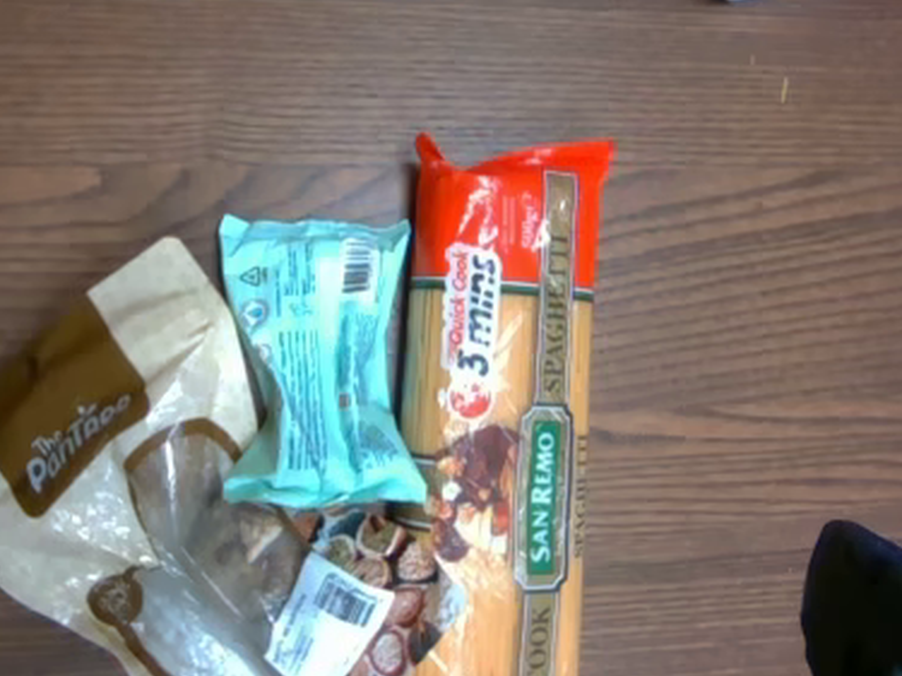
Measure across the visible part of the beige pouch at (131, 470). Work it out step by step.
Actual size: about 15.6 cm
Edges: (27, 346), (269, 634)
Apparent size = sqrt((269 - 27)^2 + (634 - 346)^2) = 376 px
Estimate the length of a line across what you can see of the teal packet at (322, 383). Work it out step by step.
Actual size: about 12.3 cm
Edges: (319, 223), (325, 506)
Apparent size = sqrt((325 - 319)^2 + (506 - 223)^2) = 283 px
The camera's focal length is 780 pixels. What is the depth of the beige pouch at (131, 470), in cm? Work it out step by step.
Distance from the camera = focal length * actual size / apparent size = 780 * 15.6 / 376 = 32.4 cm
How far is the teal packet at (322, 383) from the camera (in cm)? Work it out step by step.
Distance from the camera = focal length * actual size / apparent size = 780 * 12.3 / 283 = 33.9 cm
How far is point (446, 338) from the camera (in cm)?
33.6
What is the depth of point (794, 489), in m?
0.39
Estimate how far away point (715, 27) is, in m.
0.41
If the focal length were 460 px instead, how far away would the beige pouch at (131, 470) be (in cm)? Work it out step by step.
Distance from the camera = focal length * actual size / apparent size = 460 * 15.6 / 376 = 19.1 cm
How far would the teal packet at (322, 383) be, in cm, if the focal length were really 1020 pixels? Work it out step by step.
Distance from the camera = focal length * actual size / apparent size = 1020 * 12.3 / 283 = 44.3 cm
